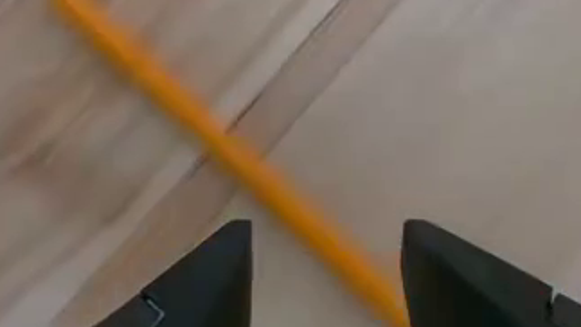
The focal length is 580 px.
Q1. How far is the spot at pixel (114, 8) from where the picture was taken?
A1. Roughly 16.0 centimetres from the viewpoint.

Q2. From this vantage point, how far off is the spot at pixel (78, 169)?
A2. 16.1 centimetres or so.

Q3. What's the as-the-crow-flies distance from the spot at pixel (360, 229) to the spot at pixel (35, 160)?
A3. Roughly 9.2 centimetres.

Q4. From the camera's viewpoint, is the spot at pixel (346, 157) closer in than the spot at pixel (499, 266)?
A4. No

Q5. What depth does the camera see the spot at pixel (294, 300) at?
A5. 16.3 centimetres.

Q6. From the camera's point of view, is the spot at pixel (35, 160) more than 7 centimetres away?
A6. Yes

Q7. How far is the spot at pixel (360, 229) from where the picture was taken?
A7. Depth: 16.3 centimetres.

